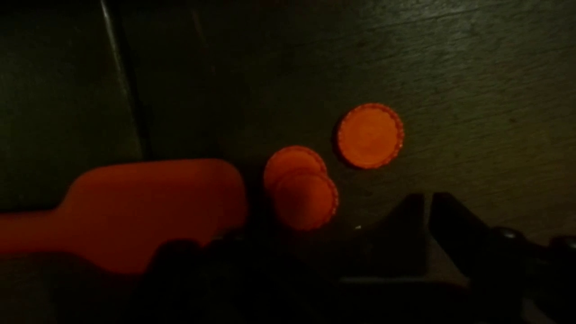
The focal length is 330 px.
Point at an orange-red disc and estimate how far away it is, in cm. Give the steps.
Position in the image: (371, 135)
Edge pixels: (334, 136), (403, 136)
Size in pixels = 403 - 334 = 69 px
True size ≈ 3.3 cm
Distance from the camera = focal length * true size / size in pixels = 330 * 3.3 / 69 = 15.8 cm
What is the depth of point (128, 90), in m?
0.154
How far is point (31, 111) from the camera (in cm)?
15.5
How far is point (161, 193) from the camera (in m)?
0.156
